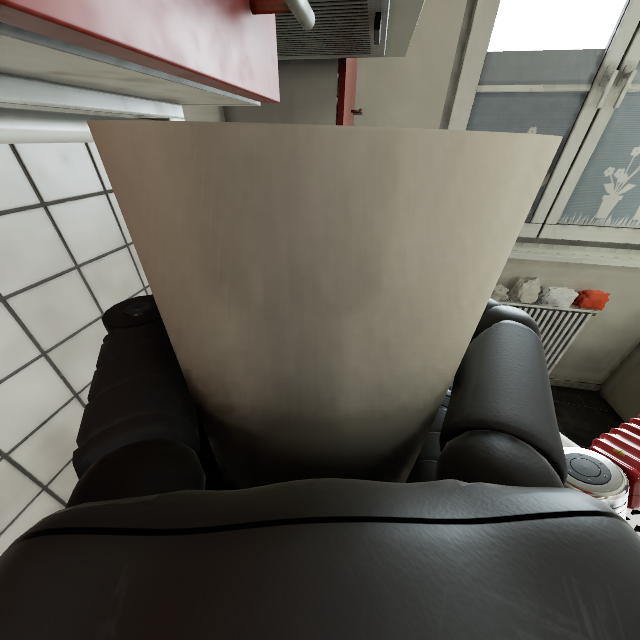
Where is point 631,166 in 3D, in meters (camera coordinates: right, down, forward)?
(1.522, -0.750, 1.294)

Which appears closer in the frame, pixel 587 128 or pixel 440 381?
pixel 440 381

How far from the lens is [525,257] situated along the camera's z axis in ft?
4.700

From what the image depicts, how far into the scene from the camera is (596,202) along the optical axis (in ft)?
4.584

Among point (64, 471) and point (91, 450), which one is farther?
point (64, 471)

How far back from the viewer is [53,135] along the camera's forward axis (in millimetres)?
159

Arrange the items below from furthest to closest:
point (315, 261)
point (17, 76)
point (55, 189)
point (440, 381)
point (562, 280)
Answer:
1. point (562, 280)
2. point (55, 189)
3. point (17, 76)
4. point (440, 381)
5. point (315, 261)

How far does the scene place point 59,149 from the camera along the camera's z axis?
379 millimetres

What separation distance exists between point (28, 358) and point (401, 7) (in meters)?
0.748

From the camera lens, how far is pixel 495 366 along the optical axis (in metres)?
0.058

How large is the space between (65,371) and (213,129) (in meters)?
0.570

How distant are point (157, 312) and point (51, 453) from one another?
547 millimetres

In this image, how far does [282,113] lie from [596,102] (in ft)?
4.764

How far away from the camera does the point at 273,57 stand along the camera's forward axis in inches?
9.13

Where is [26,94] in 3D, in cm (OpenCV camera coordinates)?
(-15.2, -11.6, 13.7)

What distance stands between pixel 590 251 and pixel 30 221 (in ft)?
7.238

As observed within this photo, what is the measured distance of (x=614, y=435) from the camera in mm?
352

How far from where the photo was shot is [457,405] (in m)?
0.055

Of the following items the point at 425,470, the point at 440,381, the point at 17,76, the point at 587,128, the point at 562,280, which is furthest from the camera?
the point at 562,280

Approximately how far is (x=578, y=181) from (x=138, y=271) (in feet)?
6.510

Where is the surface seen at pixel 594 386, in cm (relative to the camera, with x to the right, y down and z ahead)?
(192.7, 46.7, 185.9)

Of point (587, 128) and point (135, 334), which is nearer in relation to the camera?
point (135, 334)

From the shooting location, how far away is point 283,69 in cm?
70.2
